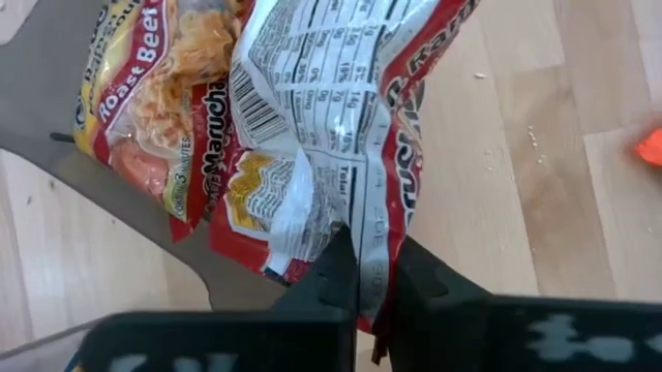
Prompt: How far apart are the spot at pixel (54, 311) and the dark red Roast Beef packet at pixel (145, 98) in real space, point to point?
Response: 16.6 cm

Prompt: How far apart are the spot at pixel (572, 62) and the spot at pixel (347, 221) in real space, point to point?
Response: 21.7 cm

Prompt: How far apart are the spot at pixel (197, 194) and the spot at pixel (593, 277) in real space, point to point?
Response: 23.7 cm

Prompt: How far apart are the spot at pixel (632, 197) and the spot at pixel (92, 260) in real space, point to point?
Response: 34.5 cm

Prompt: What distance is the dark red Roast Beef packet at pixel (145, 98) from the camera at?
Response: 15.3 cm

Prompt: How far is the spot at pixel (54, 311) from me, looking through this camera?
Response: 21.6 cm

